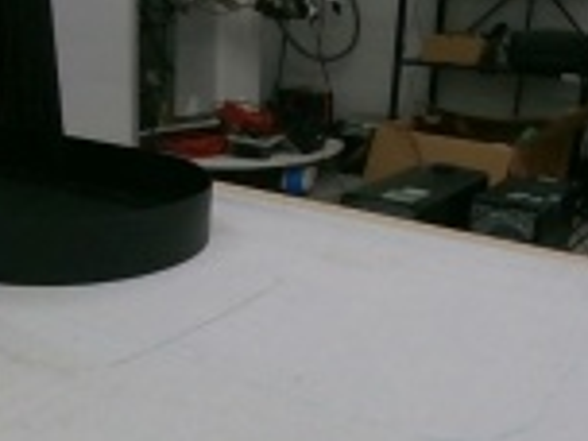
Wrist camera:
The nearer to the camera, of point <183, 17> and point <29, 381>, is point <29, 381>.
Point <342, 129> sits 3.5 m from the camera.
The distance of point <29, 381> from point <342, 129> is about 3.3 m.
From the lens, point <222, 5> is about 3.1 m away.
The vector from point <470, 253> to point <191, 110> has a length of 3.0 m.
Point <361, 94> lies at roughly 3.7 m from the camera.
Of the two, point <191, 110> and point <470, 253>, the one nearest the camera is point <470, 253>.
